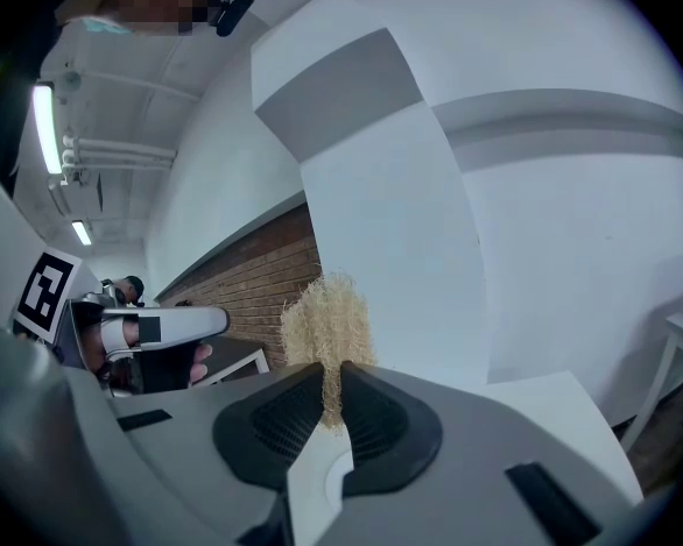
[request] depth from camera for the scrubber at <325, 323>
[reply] About 11.0 centimetres from the camera.
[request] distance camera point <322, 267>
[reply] About 51.2 centimetres from the camera.
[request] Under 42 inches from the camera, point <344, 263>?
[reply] Yes
